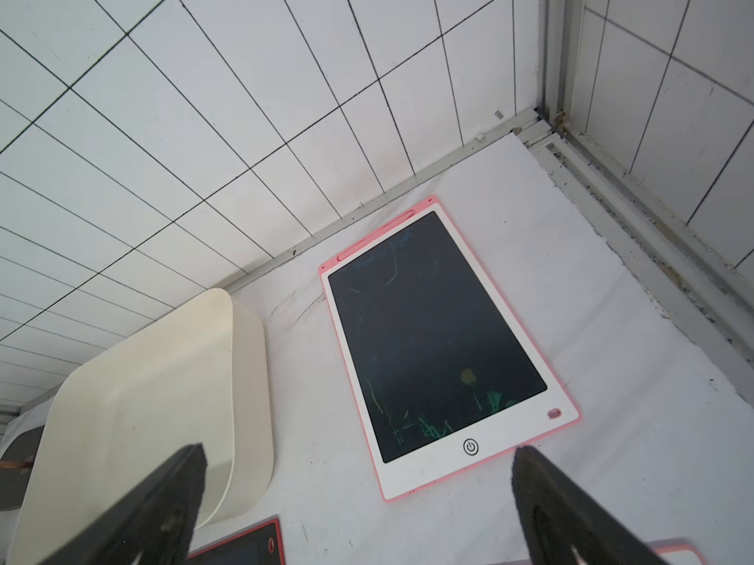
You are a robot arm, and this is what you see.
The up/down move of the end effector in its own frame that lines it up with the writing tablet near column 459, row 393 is 14.1 centimetres down.
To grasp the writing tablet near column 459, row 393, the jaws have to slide right.
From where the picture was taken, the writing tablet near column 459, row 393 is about 31.0 centimetres away.
